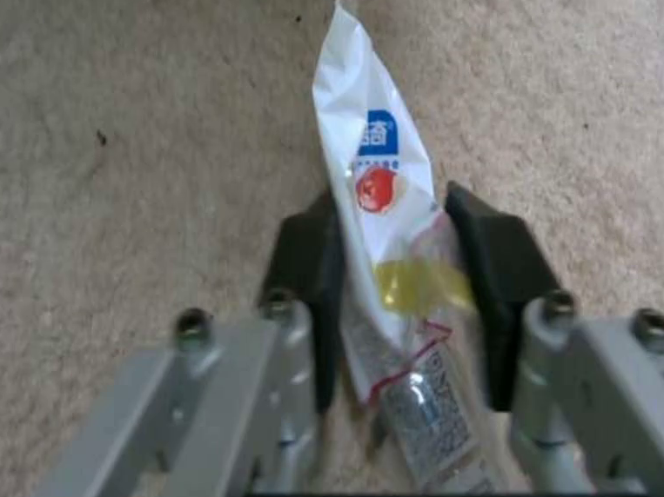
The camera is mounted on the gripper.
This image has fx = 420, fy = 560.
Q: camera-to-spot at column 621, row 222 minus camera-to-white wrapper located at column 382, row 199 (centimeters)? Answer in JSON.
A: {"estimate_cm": 5.8}
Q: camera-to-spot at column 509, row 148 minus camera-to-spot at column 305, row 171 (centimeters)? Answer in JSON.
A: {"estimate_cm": 2.6}
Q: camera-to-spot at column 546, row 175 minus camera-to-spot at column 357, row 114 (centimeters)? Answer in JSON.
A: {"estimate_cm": 4.9}
